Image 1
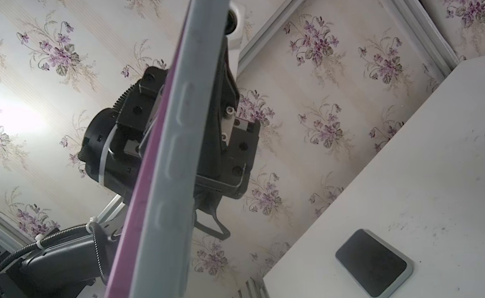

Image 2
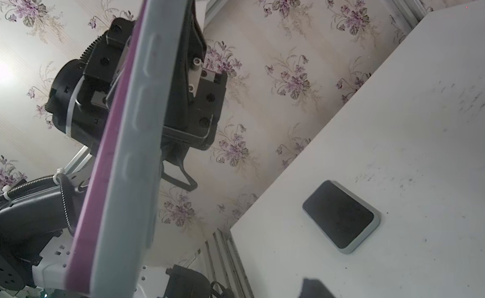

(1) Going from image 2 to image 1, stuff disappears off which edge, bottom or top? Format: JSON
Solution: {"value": "bottom"}
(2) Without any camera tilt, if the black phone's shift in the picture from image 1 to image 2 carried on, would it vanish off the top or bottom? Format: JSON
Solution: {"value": "top"}
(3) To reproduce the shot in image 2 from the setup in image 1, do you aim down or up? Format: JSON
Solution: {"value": "down"}
